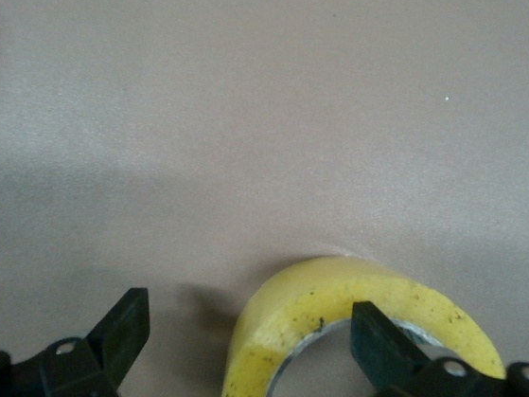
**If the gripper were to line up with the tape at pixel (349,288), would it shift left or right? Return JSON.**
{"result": "right"}

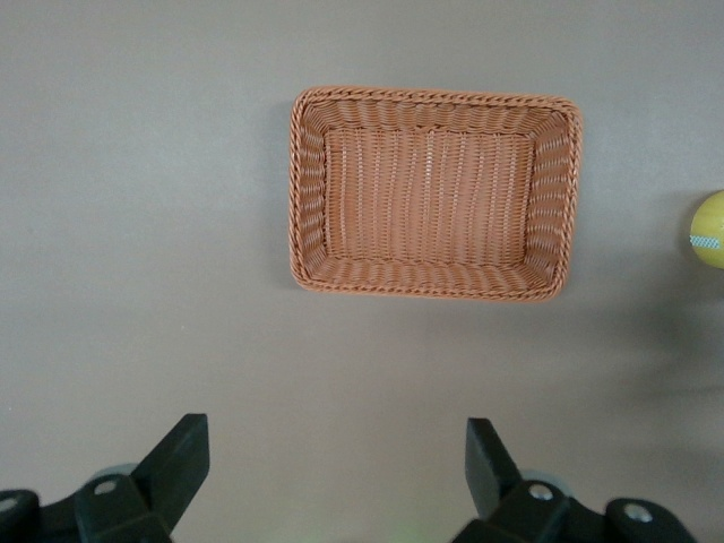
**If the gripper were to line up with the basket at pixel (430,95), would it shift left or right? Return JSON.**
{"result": "right"}

